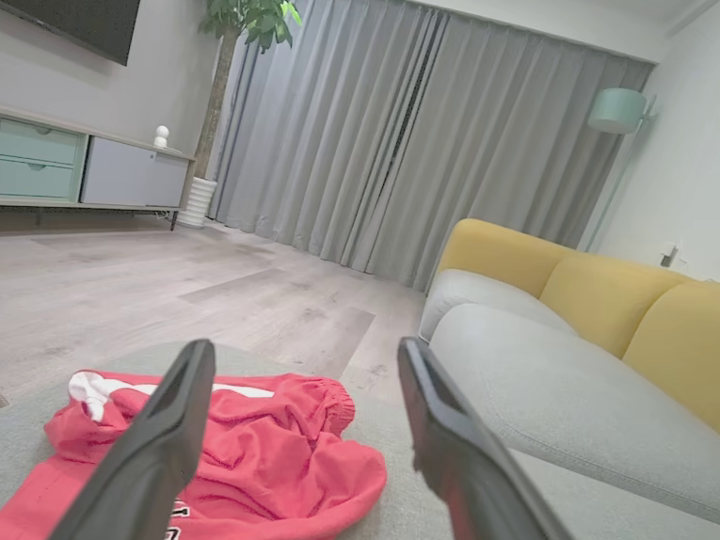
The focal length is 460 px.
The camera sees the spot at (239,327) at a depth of 1.65 m.
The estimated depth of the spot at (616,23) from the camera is 3.48 m.
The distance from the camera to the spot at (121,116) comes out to 2.64 m.
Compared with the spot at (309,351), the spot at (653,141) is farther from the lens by 1.39 m.
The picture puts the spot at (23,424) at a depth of 0.28 m.
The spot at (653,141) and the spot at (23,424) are 3.52 m apart.
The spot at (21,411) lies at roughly 0.29 m from the camera.
